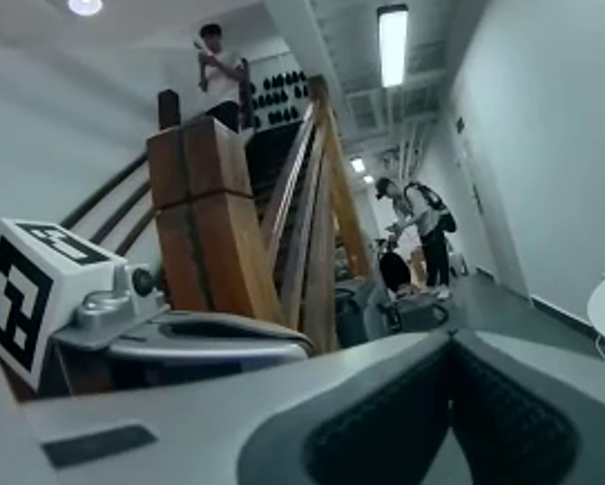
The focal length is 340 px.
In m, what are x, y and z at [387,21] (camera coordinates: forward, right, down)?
(1.806, 0.442, -1.396)

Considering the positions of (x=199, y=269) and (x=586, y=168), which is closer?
(x=199, y=269)

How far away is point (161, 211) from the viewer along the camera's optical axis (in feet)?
2.323

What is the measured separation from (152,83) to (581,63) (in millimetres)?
3510

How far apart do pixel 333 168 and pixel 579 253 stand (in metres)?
1.924

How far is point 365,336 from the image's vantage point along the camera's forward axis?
194.6 centimetres

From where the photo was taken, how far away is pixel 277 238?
1.059 metres

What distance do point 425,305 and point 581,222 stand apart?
5.108ft

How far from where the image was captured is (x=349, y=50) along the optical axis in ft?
9.075

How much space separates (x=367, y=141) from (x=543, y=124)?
320.8 centimetres

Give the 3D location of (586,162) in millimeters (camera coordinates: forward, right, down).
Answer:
(1087, 1231, -319)

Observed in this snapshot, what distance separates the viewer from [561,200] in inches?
56.12

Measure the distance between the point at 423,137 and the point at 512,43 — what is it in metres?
2.906

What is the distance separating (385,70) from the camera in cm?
253.3

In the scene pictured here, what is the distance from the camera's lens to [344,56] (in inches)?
113.37

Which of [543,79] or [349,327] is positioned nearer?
[543,79]

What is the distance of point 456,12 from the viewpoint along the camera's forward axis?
6.812 feet

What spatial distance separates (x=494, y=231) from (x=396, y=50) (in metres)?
2.008

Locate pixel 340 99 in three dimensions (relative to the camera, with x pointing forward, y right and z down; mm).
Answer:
(3423, 333, -1510)

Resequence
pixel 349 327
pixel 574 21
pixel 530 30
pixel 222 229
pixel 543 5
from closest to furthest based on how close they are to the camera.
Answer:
pixel 222 229, pixel 574 21, pixel 543 5, pixel 530 30, pixel 349 327

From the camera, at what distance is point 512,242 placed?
249.2 cm

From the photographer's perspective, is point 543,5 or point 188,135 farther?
point 543,5

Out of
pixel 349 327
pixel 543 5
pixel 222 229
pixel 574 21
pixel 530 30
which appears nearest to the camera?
pixel 222 229
